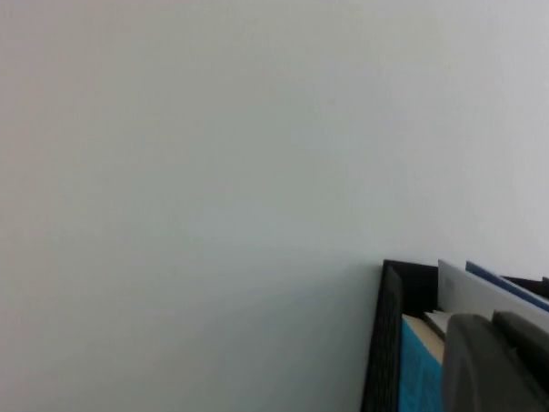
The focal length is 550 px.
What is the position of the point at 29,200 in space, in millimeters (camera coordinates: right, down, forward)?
(-264, -6, 604)

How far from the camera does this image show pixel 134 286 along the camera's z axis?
0.62 meters

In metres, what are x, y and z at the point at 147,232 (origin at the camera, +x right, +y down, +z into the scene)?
(-0.141, 0.029, 0.618)

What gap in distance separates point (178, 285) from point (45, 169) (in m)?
0.19

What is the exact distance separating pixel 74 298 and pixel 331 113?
35.3 centimetres

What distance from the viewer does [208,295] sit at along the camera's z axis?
0.63m

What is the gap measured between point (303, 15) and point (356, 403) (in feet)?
1.48

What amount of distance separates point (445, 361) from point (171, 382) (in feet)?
1.90

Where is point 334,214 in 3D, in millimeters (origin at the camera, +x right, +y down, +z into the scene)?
(68, 9, 630)

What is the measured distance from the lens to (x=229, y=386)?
0.65m

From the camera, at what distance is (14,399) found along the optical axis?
0.63 metres

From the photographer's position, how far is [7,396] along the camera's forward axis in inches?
24.85

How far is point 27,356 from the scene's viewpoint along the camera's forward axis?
626mm

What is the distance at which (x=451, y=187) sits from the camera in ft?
2.09

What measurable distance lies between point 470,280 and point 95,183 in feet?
1.30

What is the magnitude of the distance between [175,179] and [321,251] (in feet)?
0.60

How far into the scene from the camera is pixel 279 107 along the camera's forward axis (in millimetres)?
611

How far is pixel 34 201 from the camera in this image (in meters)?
0.60
